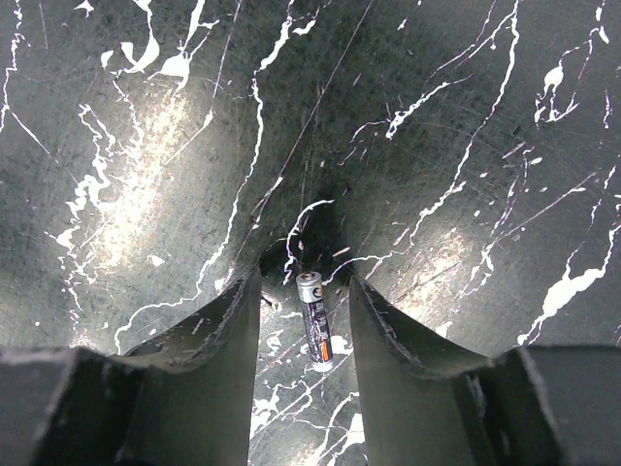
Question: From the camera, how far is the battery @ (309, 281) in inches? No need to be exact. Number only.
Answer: 6

